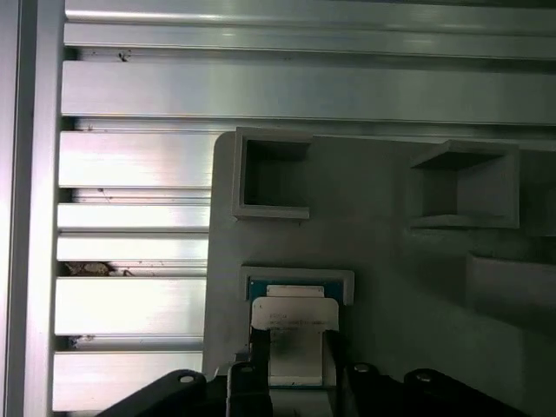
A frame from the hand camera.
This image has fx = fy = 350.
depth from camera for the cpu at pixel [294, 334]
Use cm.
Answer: 16.7 centimetres.
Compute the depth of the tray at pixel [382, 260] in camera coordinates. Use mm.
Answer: 186 millimetres.
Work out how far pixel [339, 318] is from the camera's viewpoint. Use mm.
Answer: 182 millimetres.
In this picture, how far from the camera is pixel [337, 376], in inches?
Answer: 4.9 inches.
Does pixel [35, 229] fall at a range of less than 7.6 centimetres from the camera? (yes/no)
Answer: No.
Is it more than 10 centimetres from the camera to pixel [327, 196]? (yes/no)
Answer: Yes.
